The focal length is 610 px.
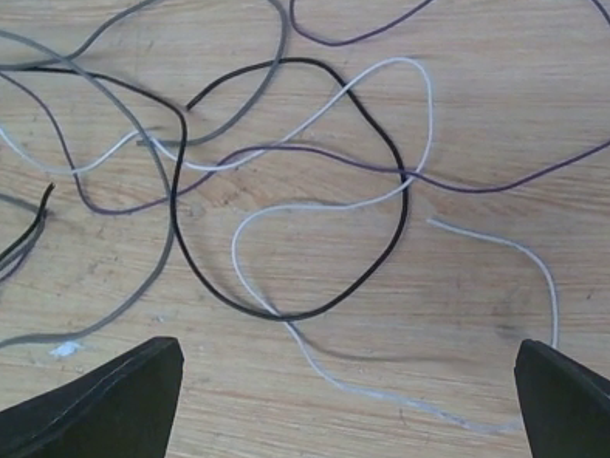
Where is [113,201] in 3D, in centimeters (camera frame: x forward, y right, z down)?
(34.6, -10.4, -1.4)

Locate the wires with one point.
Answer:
(298, 316)

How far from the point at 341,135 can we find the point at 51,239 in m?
0.169

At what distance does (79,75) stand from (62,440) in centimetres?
33.4

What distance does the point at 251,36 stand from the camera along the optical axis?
0.361 m

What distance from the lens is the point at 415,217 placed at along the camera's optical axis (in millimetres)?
295

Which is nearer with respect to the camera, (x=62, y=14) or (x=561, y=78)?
(x=561, y=78)

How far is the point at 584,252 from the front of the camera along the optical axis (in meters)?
0.266

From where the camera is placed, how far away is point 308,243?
30.5 centimetres

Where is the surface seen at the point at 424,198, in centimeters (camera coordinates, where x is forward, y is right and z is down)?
(29.7, 5.9, -1.5)

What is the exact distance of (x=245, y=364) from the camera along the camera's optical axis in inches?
11.49

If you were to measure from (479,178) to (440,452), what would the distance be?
0.428 feet

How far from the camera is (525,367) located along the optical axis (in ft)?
0.455

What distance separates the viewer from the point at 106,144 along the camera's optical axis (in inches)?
14.22

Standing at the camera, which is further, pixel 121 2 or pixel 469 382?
pixel 121 2

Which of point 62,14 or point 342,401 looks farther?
point 62,14

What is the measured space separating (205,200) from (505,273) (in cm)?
16.0

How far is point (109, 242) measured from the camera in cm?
33.8
